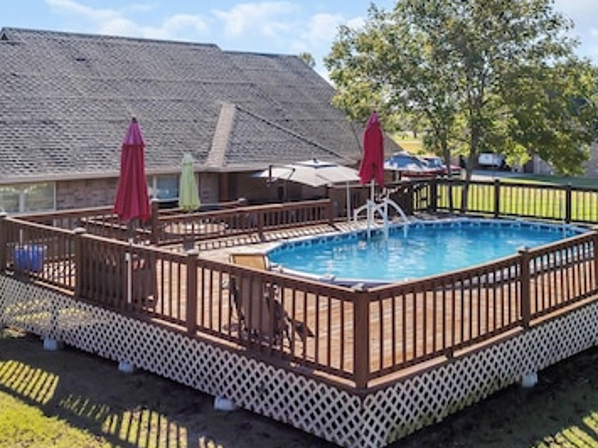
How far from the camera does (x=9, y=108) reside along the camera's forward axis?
18238 mm

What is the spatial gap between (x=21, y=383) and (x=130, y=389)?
1500 millimetres

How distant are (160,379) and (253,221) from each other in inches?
281

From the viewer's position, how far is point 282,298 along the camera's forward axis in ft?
24.0

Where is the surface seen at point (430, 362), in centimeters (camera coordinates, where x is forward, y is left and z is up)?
(724, -140, -147)

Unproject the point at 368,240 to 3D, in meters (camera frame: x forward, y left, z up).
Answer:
(16.23, -1.66, -0.38)

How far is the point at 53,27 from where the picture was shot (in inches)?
937

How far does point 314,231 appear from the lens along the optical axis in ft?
53.4

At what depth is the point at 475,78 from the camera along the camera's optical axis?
20.7 m

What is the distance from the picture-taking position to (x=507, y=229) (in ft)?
57.7

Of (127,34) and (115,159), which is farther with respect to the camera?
(127,34)

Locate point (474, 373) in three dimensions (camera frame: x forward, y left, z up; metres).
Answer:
(7.75, -1.99, -1.69)

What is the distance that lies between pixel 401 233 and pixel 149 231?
6.71 m

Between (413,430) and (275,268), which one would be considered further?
(275,268)

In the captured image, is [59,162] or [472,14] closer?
[59,162]

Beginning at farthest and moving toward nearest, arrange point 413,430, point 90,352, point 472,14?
point 472,14
point 90,352
point 413,430

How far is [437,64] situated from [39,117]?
1173cm

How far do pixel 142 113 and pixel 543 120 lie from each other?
12.2m

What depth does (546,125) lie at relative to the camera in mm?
19672

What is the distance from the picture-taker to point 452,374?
7.46 metres

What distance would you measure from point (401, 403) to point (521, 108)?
48.1ft

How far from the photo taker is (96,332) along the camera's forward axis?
9.64 metres

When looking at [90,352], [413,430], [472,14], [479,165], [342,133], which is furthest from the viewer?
[479,165]
